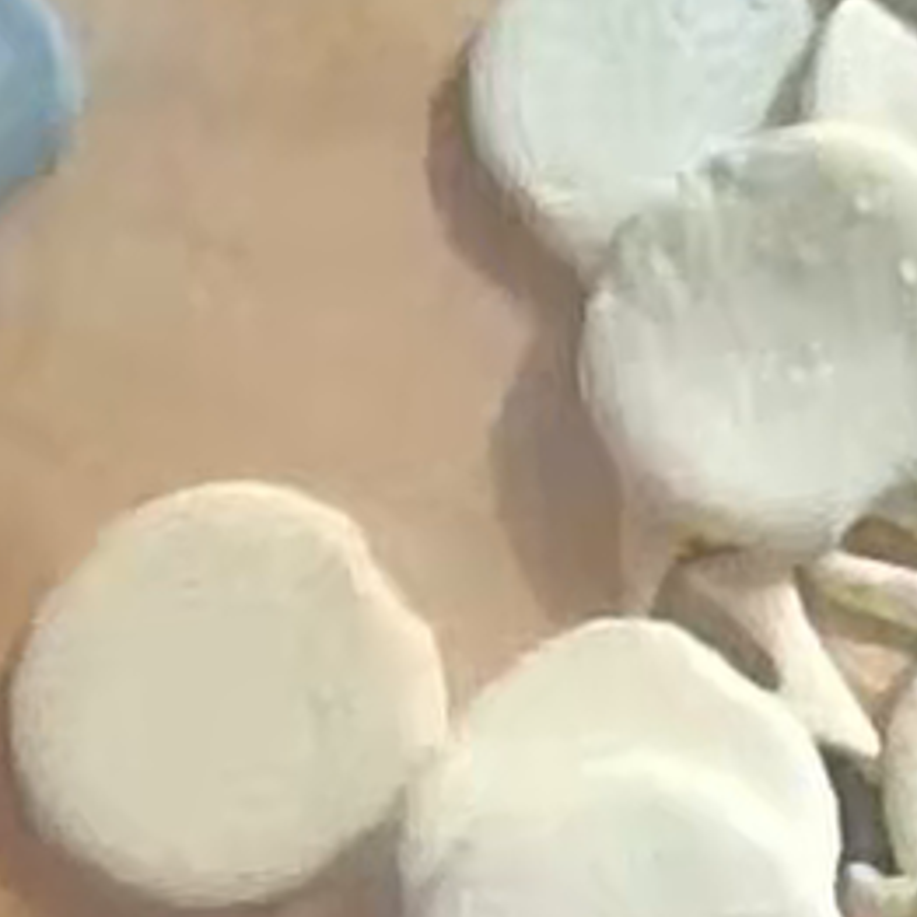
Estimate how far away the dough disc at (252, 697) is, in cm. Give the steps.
Edge pixels: (4, 697), (449, 697)
Actual size ≈ 7.9 cm
Size in the image = 449 − 4 = 445 px
Focal length ≈ 2780 px
Distance from the camera = focal length × actual size ÷ size in the image = 2780 × 7.9 ÷ 445 = 49.4 cm
